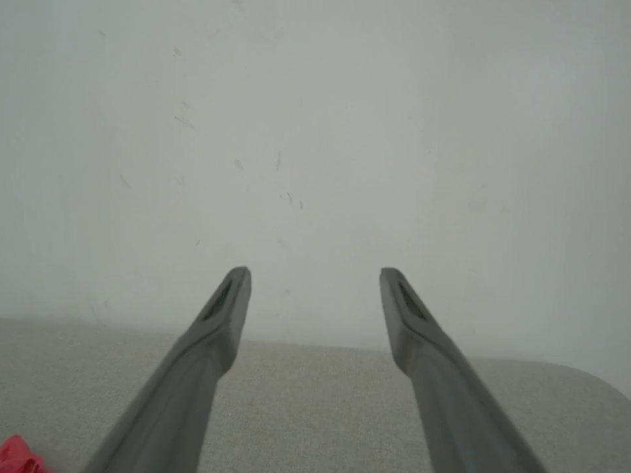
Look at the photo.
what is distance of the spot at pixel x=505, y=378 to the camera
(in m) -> Roughly 0.390 metres.
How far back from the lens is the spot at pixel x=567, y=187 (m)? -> Roughly 0.432 metres.
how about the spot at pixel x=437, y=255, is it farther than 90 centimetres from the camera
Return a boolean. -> False
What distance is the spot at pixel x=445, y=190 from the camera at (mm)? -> Roughly 457 millimetres.
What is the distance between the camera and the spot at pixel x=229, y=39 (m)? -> Roughly 0.436 metres.
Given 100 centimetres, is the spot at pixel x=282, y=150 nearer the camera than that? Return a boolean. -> True
